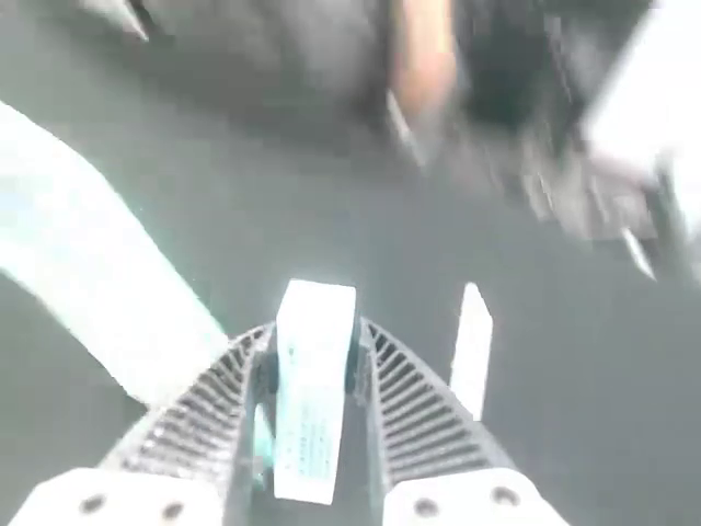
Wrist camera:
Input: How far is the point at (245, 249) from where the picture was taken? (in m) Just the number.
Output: 0.39
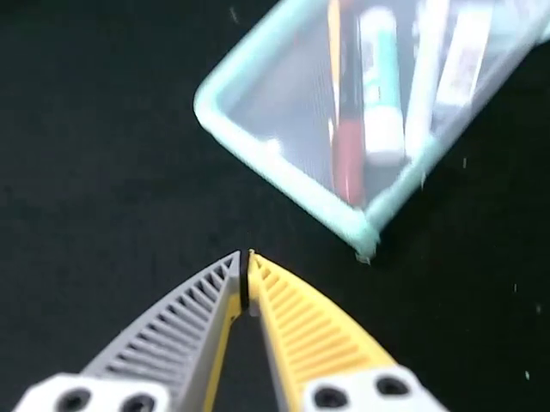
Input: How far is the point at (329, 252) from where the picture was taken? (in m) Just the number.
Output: 0.18
